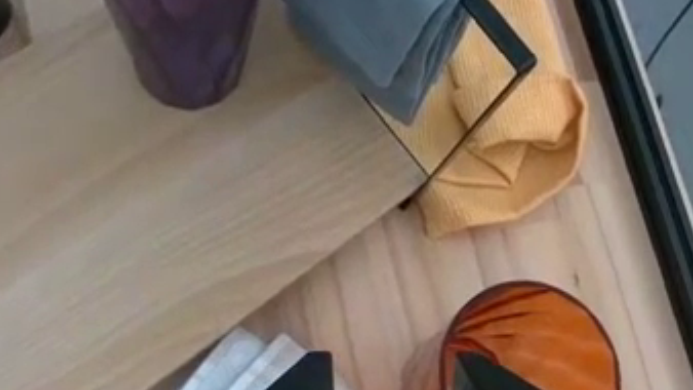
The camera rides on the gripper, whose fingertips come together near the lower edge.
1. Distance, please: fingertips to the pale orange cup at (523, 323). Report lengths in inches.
10.4 inches.
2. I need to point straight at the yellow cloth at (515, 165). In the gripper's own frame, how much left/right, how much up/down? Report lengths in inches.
Right 4.2 inches, down 1.5 inches.
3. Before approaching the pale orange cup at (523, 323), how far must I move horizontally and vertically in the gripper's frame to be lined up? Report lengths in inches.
Right 3.5 inches, down 3.9 inches.
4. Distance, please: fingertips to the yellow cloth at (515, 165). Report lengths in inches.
14.2 inches.
